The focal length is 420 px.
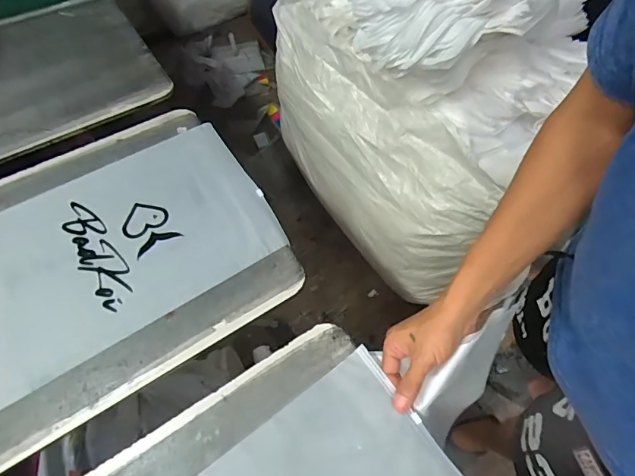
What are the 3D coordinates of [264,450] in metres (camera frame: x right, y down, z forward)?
(-0.053, 0.220, 0.459)

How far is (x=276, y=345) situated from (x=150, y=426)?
408 millimetres

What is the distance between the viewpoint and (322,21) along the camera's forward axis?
1040mm

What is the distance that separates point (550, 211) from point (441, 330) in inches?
6.48

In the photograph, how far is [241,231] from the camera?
2.009 ft

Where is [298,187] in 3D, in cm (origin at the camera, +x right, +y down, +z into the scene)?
(-7.1, -20.6, 169.5)

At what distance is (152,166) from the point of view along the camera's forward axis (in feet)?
2.20

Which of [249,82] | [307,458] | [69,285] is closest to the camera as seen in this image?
[307,458]

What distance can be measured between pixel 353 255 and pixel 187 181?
90.9 cm

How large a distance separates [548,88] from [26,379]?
3.423ft

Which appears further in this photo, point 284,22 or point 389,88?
point 284,22

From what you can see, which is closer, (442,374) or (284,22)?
(442,374)

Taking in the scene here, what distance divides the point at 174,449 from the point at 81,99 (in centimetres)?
62.4

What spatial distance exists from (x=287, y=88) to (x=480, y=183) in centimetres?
65.0

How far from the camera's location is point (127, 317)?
21.34 inches

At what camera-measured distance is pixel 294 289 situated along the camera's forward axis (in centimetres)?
54.8

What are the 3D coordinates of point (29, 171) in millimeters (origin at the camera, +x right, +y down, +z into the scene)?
(-431, -102, 666)

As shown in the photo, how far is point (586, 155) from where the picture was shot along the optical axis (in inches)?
14.76

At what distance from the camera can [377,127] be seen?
0.99m

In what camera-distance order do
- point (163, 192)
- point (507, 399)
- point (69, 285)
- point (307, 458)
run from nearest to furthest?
point (307, 458) < point (69, 285) < point (163, 192) < point (507, 399)

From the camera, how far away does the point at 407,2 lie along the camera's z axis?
2.611 ft

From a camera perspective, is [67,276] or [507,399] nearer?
[67,276]

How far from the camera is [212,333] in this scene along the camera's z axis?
526 millimetres
